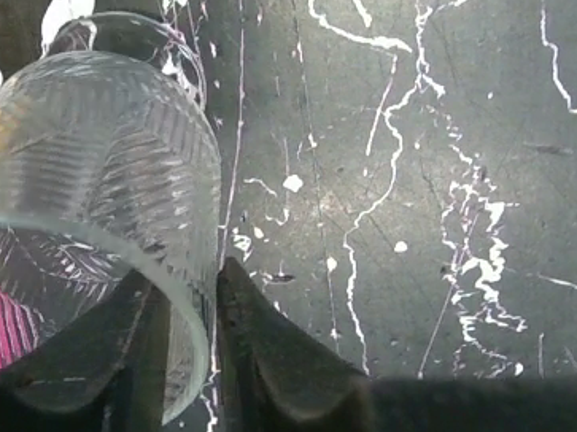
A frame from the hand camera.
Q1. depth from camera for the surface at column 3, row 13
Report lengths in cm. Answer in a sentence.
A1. Looking through the camera, the surface at column 3, row 13 is about 20.0 cm away.

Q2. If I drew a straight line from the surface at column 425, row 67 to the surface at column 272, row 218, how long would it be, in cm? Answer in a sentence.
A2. The distance from the surface at column 425, row 67 to the surface at column 272, row 218 is 7.6 cm.

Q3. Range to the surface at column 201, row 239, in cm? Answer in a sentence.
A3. The surface at column 201, row 239 lies at roughly 13.4 cm from the camera.

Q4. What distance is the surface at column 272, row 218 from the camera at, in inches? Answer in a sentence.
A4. From the viewpoint of this photo, the surface at column 272, row 218 is 9.3 in away.

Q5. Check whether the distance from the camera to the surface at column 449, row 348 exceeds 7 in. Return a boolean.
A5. True

